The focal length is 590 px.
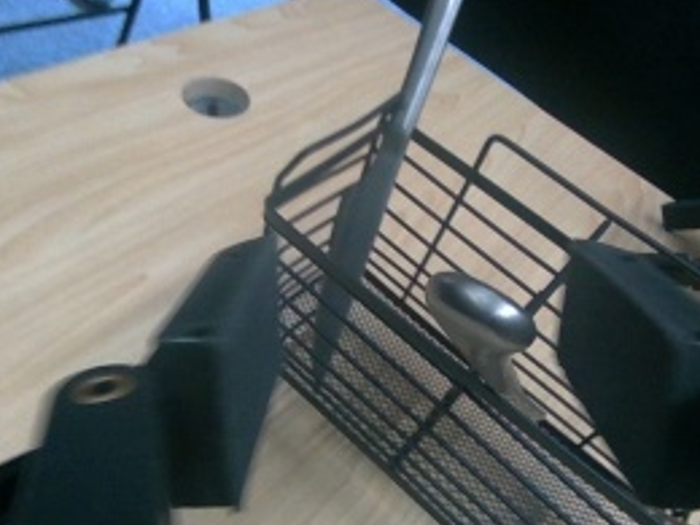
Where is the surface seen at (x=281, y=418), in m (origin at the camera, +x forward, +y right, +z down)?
(0.292, -0.034, 0.078)

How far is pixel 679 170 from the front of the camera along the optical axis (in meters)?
1.197

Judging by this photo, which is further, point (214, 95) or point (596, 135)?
point (596, 135)

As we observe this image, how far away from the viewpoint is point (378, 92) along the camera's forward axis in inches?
19.39

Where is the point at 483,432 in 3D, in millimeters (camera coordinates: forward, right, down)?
(304, 70, 89)

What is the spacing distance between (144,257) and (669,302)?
30.2 cm

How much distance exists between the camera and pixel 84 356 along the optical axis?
0.290 metres

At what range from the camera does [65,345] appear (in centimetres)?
29.2

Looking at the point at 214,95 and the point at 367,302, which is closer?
the point at 367,302

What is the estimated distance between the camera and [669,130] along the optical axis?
1.179 meters

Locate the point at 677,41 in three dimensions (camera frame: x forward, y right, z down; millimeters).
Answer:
(1103, 632, -427)

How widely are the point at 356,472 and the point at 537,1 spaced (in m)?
1.266

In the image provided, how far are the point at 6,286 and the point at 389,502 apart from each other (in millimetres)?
222

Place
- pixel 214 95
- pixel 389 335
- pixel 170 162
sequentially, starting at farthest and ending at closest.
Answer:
pixel 214 95
pixel 170 162
pixel 389 335

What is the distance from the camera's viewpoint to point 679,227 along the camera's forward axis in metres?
0.456

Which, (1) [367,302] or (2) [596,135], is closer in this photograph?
(1) [367,302]

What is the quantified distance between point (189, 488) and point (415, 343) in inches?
4.71

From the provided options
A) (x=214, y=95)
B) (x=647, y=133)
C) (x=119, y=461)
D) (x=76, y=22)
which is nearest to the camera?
(x=119, y=461)

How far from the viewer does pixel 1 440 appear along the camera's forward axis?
0.845 feet

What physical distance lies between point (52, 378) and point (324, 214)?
19.0 centimetres

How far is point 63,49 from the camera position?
136.3 cm

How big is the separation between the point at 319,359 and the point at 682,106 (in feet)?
3.782

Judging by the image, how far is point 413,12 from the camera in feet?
4.997
